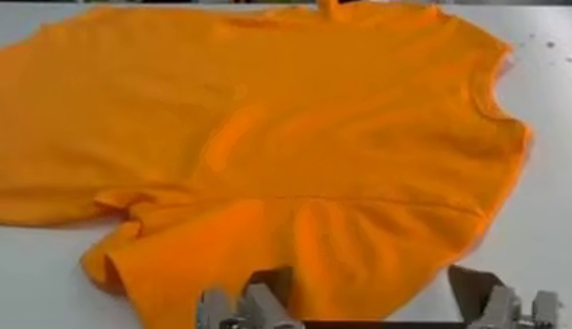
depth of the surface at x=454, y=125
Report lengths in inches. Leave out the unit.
13.2

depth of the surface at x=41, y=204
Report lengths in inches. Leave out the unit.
12.2

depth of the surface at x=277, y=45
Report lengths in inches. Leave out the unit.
20.5

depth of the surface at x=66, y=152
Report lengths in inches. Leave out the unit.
14.3

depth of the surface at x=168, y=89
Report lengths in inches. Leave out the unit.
17.5

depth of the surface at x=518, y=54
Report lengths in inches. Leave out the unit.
17.6

